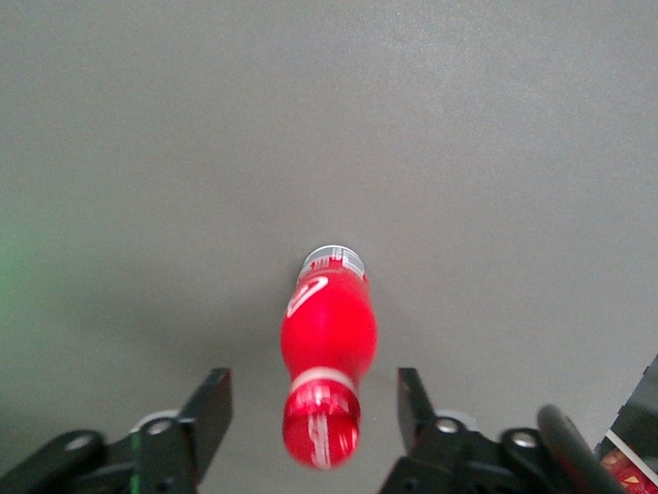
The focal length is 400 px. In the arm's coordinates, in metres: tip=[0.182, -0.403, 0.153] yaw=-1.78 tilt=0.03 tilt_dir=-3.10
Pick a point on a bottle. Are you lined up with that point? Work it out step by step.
Bottle: pixel (327, 351)
Where the gripper would land: (308, 383)
Offset right in the image ≈ 0.007 m
Offset up in the image ≈ 0.010 m
Image right, in the arm's axes = (cos(yaw), sin(yaw)) = (cos(-1.78), sin(-1.78)) = (-0.208, -0.978)
Image up, in the arm's axes = (-sin(yaw), cos(yaw)) = (0.978, -0.208)
Move = offset right · image right + offset up · image up = 0.007 · (-0.208, -0.978) + 0.010 · (0.978, -0.208) = (0.008, -0.009) m
Target = tip + move = (0.182, -0.403) + (0.008, -0.009) = (0.190, -0.412) m
Length of the move = √(0.008² + (-0.009)²) = 0.012 m
Lined up (within 0.02 m)? 0.012 < 0.02, so yes
